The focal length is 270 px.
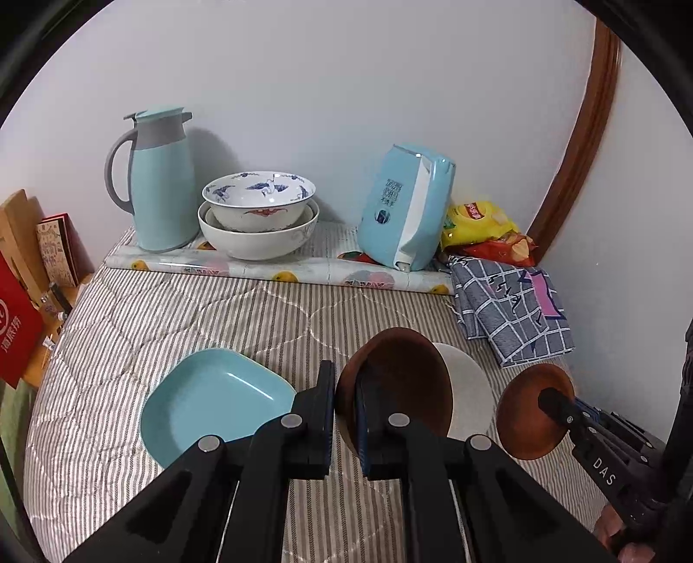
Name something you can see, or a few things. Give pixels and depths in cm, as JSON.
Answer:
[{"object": "striped cloth", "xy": [217, 312], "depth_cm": 32.9}]

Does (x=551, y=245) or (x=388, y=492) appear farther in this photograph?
(x=551, y=245)

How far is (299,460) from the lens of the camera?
0.217ft

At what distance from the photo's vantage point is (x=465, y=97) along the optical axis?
0.357 meters

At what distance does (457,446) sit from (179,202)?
462 millimetres

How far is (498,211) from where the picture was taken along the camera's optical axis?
1.504ft

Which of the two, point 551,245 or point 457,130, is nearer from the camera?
point 457,130

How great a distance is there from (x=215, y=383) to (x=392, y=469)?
23.9cm

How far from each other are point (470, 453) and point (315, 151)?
1.636 feet

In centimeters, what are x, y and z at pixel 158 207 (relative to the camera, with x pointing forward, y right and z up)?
(32.8, -29.1, 14.8)

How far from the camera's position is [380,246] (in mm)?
429

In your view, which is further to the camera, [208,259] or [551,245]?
[551,245]

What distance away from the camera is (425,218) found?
32.4 cm

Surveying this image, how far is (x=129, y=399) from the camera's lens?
0.218m

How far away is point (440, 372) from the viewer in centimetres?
13.3

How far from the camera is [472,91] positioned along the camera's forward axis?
34.7cm

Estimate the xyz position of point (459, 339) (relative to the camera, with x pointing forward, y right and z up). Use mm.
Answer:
(377, 178, -58)

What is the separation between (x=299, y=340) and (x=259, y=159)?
343 mm
